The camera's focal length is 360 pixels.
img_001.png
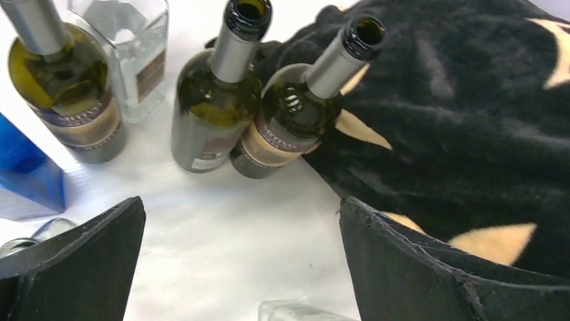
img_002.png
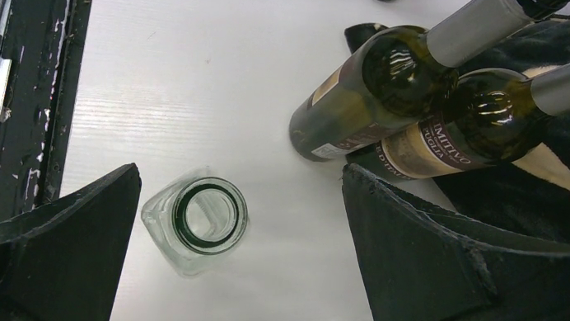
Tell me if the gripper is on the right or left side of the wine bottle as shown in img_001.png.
right
